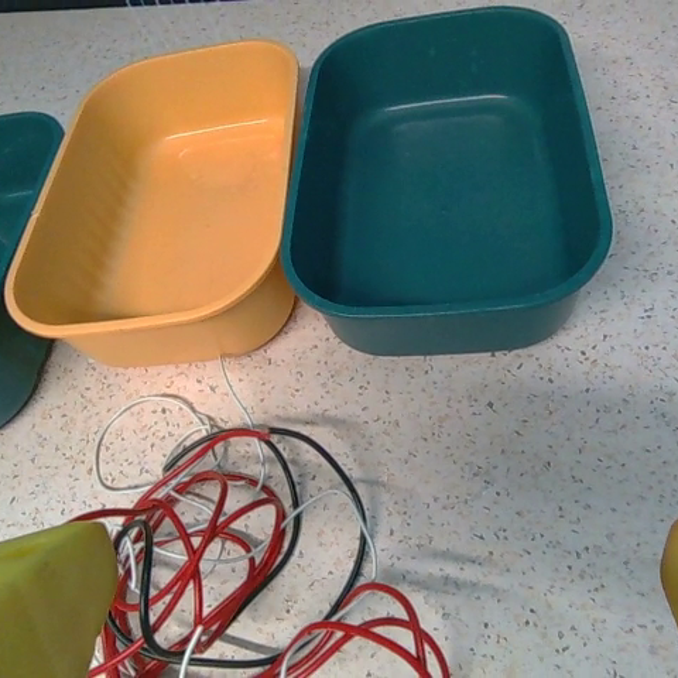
1. Should the end effector go left or right so it's aligned with the yellow bin at (146,264)?
Left.
2. gripper pushed 740 mm where it points... still short of the yellow bin at (146,264)? Return a boolean.
False
3. How far ahead of the fingertips, along the approach axis, is the teal tray at (451,225)? Report lengths in mm.
286 mm.
4. what's the side-to-side gap from the fingers to the teal tray at (451,225)
Report lengths in mm.
Right 44 mm.
